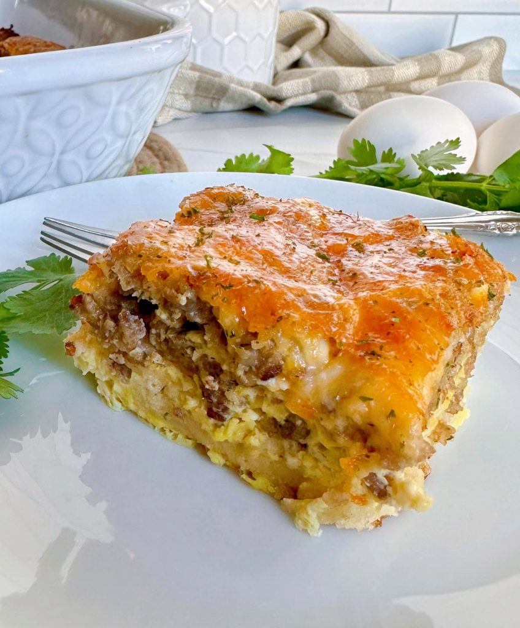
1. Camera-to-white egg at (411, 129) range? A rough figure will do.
Depth: 43cm.
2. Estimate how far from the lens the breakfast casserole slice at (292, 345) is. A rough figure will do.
The camera is 27cm from the breakfast casserole slice at (292, 345).
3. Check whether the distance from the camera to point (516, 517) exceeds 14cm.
yes
